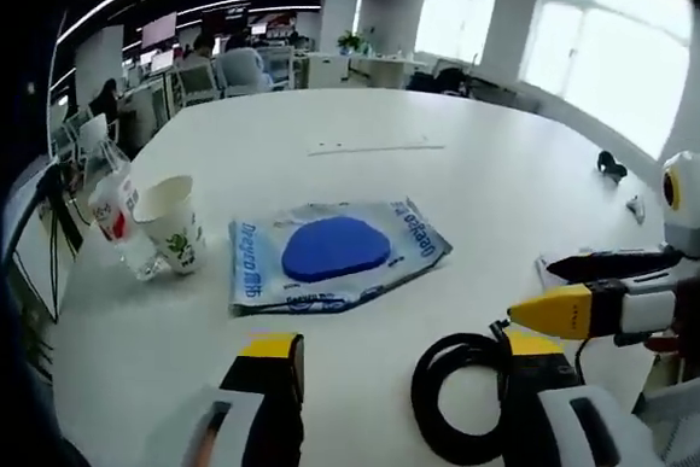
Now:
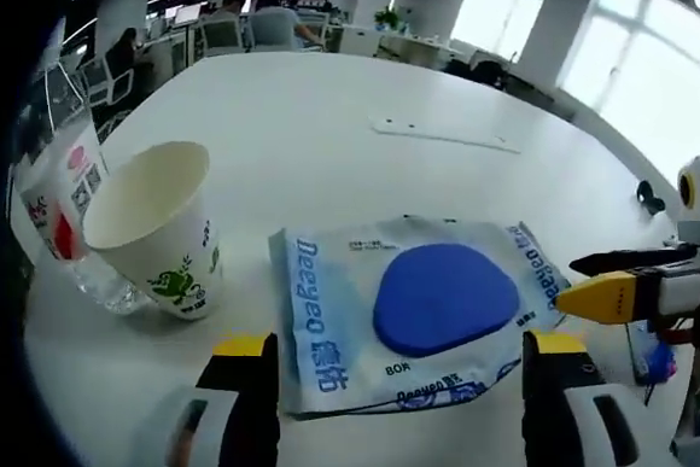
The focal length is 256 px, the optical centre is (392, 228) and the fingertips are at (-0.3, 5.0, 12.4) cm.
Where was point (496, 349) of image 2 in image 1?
[365, 280]
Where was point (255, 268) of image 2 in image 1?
[222, 243]
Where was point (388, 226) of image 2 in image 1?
[298, 211]
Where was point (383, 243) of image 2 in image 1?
[294, 221]
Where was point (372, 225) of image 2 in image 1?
[287, 211]
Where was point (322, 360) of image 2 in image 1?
[250, 281]
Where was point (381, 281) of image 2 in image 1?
[288, 242]
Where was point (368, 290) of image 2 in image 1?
[281, 246]
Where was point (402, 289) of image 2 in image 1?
[300, 244]
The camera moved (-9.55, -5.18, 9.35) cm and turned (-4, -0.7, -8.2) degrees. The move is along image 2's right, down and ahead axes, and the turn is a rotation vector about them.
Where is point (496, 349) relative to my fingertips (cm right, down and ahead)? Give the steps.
Match in image 1: (365, 280)
Lens distortion: too large to triangulate
Depth by eye ~ 14.5 cm
Right of the camera ~ 6.9 cm
Down from the camera ~ 7.9 cm
Offset = (right, down, depth) - fingertips = (6.9, 7.9, 14.5) - (-0.3, 5.0, 12.4) = (7.2, 2.9, 2.1) cm
Would closing now pinch that exact spot? no
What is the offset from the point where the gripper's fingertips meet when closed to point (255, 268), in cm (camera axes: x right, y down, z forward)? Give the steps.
Match in image 1: (222, 243)
Lens distortion: too large to triangulate
Depth by eye ~ 14.8 cm
Right of the camera ~ -8.9 cm
Down from the camera ~ 2.6 cm
Offset = (right, down, depth) - fingertips = (-8.9, 2.6, 14.8) - (-0.3, 5.0, 12.4) = (-8.6, -2.4, 2.4) cm
Would closing now pinch that exact spot? no
